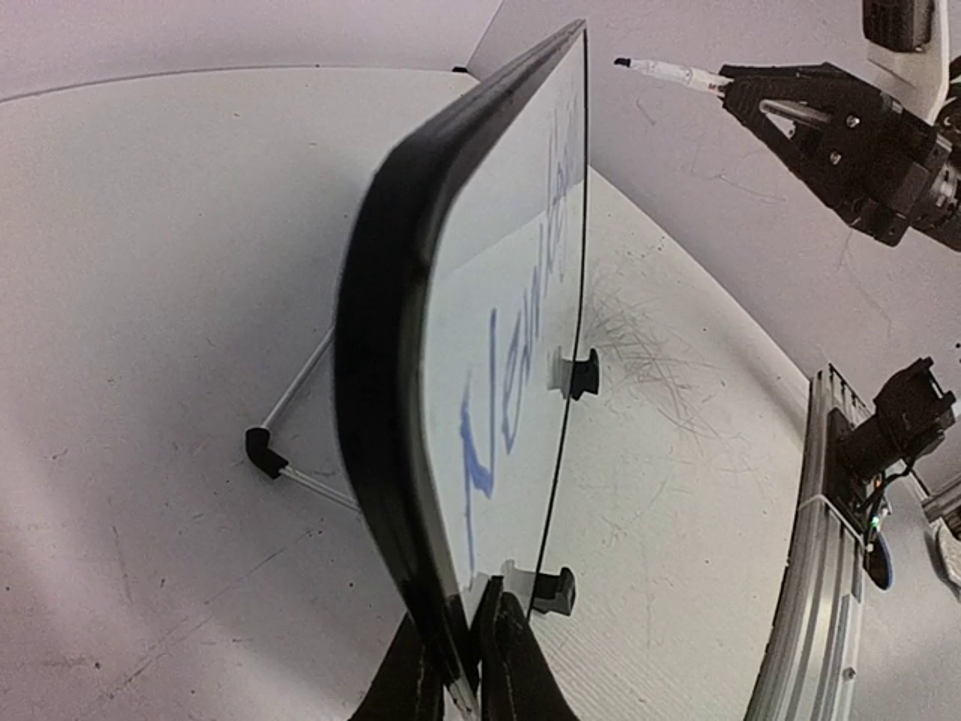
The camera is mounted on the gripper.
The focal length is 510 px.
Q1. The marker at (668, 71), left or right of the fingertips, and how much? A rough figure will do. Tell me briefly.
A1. 91 mm right, approximately.

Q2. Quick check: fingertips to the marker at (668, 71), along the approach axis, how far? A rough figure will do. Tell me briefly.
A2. Close to 171 mm.

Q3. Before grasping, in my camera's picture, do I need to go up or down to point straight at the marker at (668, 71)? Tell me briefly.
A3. In the picture, up.

